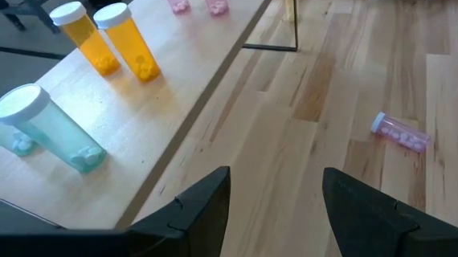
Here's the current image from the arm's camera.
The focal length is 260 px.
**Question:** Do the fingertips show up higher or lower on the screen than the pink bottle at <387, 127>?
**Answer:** Lower

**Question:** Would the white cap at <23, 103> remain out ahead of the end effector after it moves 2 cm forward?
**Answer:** Yes

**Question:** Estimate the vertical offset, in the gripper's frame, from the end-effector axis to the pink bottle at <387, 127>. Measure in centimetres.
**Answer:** Down 4.6 cm

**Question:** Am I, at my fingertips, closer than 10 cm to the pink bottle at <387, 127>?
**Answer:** No

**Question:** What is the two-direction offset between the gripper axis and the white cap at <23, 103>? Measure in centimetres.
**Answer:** Left 14.1 cm; up 2.3 cm

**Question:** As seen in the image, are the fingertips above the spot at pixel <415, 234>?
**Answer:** Yes

